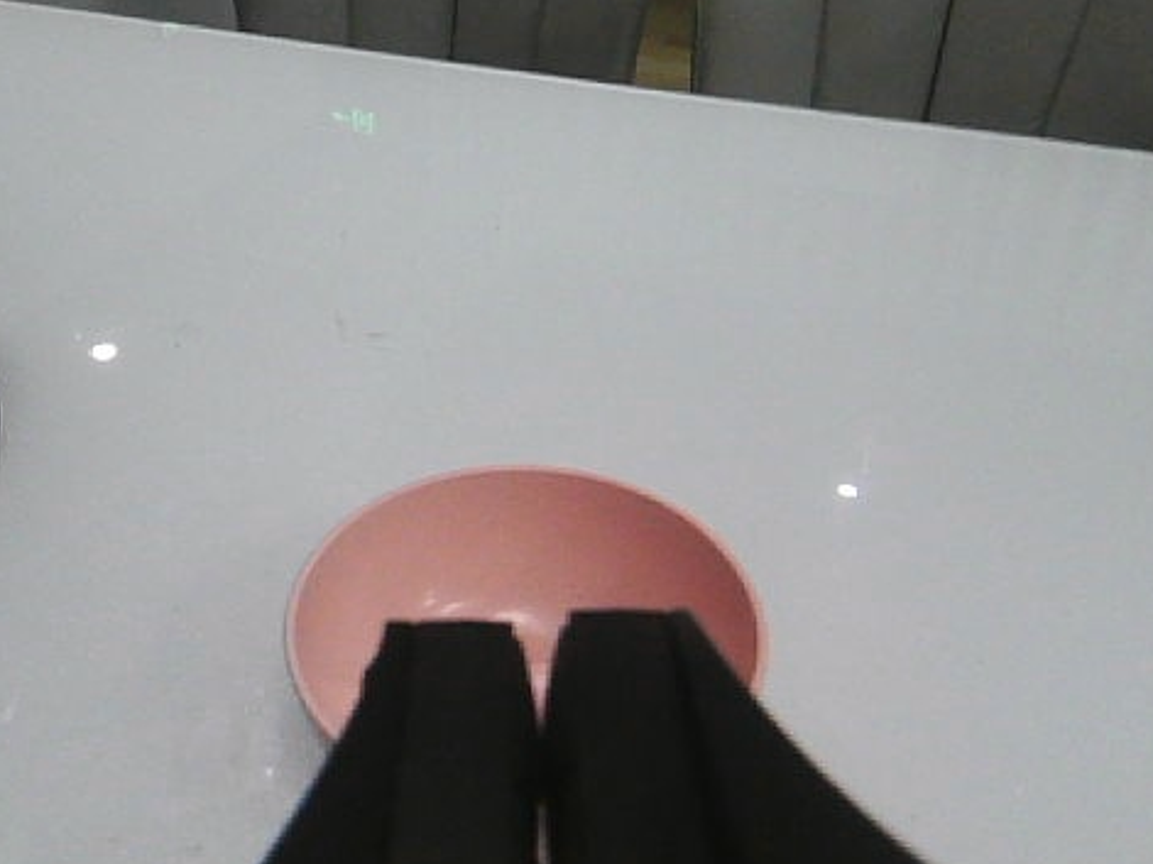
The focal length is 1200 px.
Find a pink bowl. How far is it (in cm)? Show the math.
Position in the image: (522, 547)
Endpoints: (291, 616), (736, 563)
Apparent span = sqrt((736 - 291)^2 + (616 - 563)^2) = 448 px
Actual span: about 13.6 cm
Distance = focal length * actual span / apparent span = 1200 * 13.6 / 448 = 36.4 cm
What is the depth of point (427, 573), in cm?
40.0
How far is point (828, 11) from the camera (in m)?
1.232
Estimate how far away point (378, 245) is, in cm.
66.2
